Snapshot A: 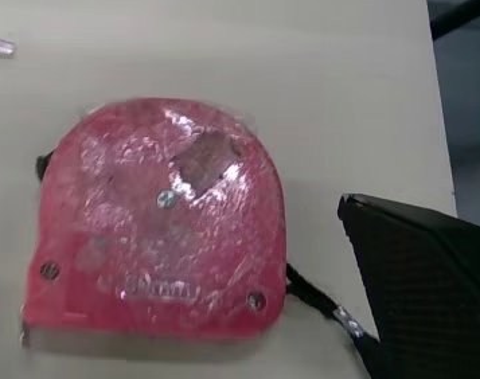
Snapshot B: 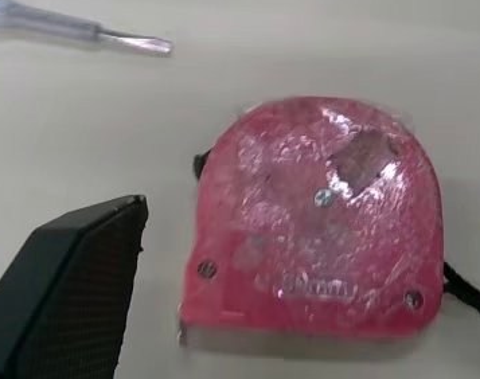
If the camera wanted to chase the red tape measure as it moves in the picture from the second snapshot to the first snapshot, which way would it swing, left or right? left
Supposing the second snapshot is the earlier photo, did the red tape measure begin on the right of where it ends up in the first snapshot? yes
